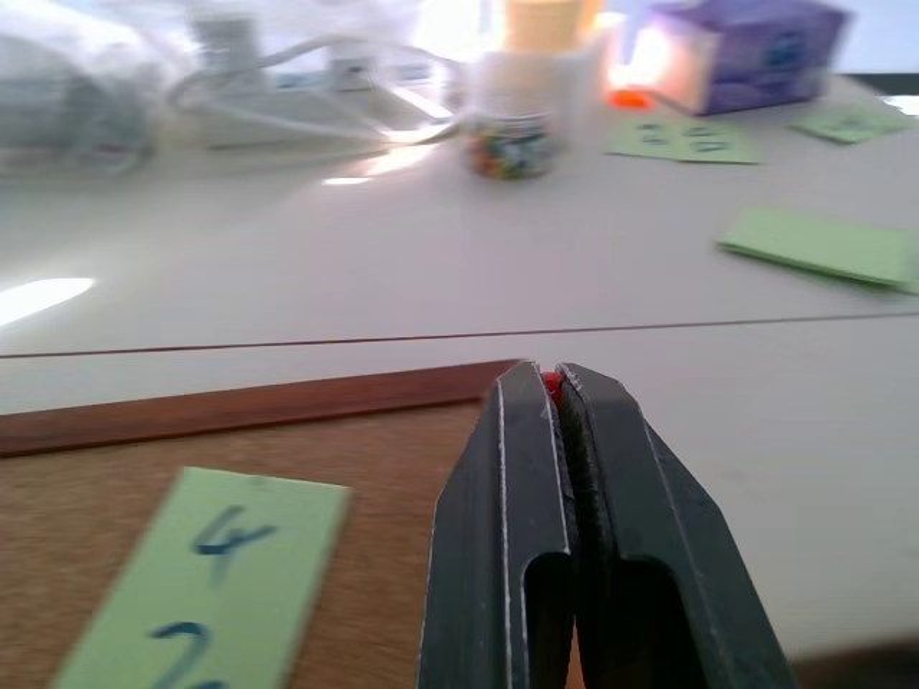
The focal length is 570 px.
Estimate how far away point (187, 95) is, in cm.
39.2
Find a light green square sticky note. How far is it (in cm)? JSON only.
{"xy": [707, 139], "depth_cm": 40.1}
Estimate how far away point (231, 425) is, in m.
0.185
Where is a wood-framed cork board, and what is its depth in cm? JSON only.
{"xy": [88, 472], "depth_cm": 17.3}
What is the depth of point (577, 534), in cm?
6.2
